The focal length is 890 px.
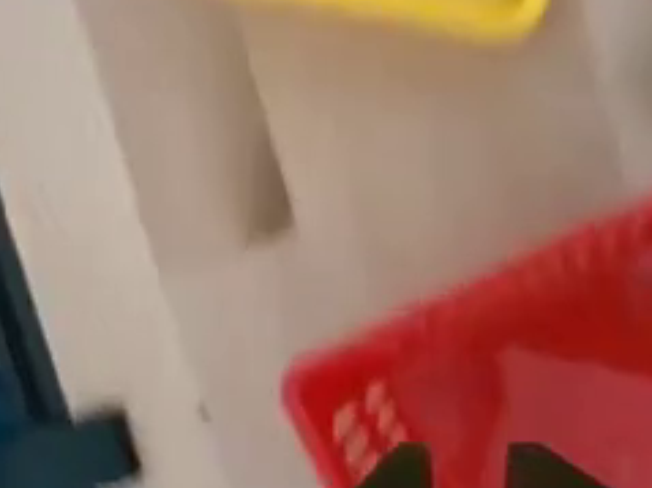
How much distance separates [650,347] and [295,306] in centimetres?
10.3

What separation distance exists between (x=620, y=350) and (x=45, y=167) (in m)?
0.18

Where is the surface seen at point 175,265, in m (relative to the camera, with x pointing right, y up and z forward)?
(-0.045, -0.007, 0.275)

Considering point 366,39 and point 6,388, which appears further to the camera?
point 6,388

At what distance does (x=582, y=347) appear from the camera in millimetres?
243

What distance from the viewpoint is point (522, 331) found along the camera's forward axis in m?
0.25

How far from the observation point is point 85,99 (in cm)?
27.8

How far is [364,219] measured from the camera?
10.25 inches

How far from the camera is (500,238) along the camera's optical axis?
252 mm

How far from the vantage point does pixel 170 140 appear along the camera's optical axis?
27.3 centimetres

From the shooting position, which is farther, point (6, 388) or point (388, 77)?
point (6, 388)

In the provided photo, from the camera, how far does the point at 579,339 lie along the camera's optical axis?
24.4 centimetres

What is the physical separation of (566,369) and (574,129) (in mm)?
67

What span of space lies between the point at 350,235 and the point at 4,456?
134mm

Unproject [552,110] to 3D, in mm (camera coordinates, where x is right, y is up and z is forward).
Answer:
(63, 37, 246)

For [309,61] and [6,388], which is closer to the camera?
[309,61]

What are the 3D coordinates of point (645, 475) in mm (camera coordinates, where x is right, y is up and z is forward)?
(92, -66, 243)

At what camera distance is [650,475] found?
0.796ft

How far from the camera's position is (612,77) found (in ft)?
0.79

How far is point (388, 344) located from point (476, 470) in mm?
61

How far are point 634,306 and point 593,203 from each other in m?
0.03
